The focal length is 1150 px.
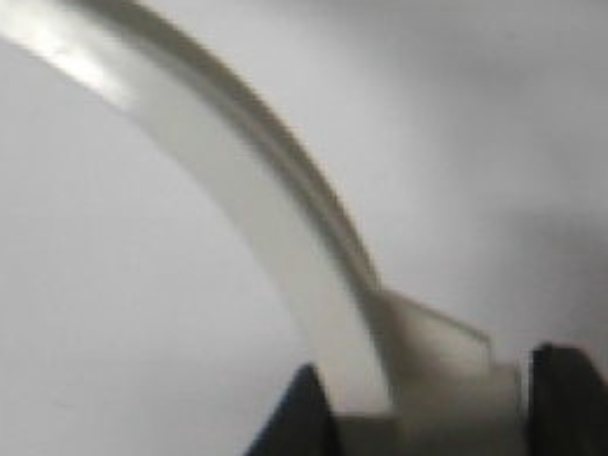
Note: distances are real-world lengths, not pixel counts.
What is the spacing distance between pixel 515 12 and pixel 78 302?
0.265 feet

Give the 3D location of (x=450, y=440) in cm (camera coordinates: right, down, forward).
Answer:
(1.3, 1.9, 10.4)

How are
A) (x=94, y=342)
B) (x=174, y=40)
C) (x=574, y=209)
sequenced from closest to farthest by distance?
(x=174, y=40)
(x=574, y=209)
(x=94, y=342)

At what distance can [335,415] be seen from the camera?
0.10 metres

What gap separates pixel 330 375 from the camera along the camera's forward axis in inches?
3.99

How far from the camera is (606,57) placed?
0.16m

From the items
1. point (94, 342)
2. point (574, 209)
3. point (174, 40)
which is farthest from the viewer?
point (94, 342)

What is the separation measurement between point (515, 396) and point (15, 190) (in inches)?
4.10

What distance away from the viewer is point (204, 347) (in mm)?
181

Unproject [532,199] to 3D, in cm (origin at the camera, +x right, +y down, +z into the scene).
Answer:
(3.3, -0.4, 16.4)

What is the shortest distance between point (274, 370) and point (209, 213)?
2.6 centimetres

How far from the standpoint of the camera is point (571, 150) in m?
0.16

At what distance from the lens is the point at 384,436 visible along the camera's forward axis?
10.0cm

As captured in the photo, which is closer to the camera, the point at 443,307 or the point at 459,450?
the point at 459,450

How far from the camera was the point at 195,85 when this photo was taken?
0.10 m

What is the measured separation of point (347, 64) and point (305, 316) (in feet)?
0.24

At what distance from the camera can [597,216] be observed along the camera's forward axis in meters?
0.16

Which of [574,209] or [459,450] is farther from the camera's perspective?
[574,209]

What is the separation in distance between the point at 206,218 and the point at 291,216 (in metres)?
0.08

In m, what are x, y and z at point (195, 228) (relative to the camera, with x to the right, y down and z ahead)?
(-0.016, 0.000, 0.178)

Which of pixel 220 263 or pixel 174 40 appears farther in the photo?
pixel 220 263

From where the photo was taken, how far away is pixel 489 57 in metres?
0.16
